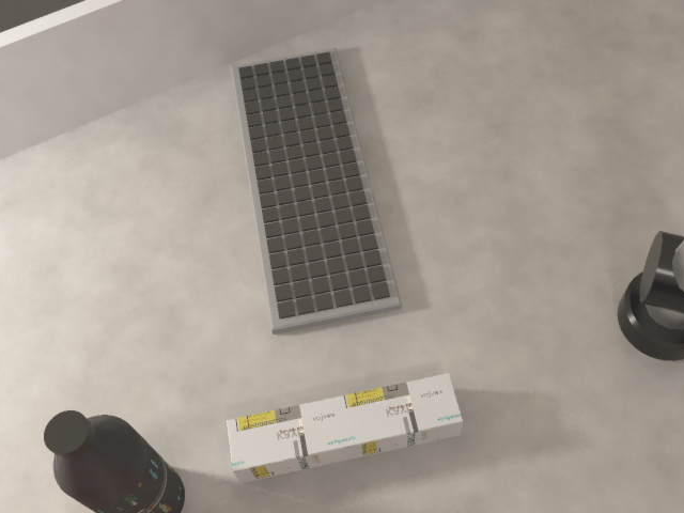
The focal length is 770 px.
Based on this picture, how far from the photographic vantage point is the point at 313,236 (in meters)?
0.797

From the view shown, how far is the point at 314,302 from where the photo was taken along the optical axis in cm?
76.1

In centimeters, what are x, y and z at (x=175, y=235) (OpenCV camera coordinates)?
(-17.8, -2.2, 82.9)

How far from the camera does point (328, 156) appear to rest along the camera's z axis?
84.8 centimetres

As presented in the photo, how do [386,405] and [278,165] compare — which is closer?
[386,405]

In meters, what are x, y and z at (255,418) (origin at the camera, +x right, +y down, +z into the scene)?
(-0.076, 0.142, 0.678)

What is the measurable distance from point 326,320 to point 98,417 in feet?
0.827

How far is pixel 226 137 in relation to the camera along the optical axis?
89.3 centimetres

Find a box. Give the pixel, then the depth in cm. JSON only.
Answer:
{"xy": [343, 428], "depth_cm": 66.8}

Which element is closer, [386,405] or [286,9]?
[386,405]

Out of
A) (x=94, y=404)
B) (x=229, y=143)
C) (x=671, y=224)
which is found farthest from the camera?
(x=229, y=143)

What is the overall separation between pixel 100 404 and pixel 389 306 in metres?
0.291

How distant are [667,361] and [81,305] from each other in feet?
1.909

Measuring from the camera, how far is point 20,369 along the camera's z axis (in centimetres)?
76.2

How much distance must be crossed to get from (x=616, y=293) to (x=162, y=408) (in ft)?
1.499

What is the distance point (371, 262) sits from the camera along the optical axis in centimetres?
77.7

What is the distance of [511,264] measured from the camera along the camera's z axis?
785 mm

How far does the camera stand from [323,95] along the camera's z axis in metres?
0.893

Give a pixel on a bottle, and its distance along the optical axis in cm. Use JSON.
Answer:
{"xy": [110, 466], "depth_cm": 54.6}
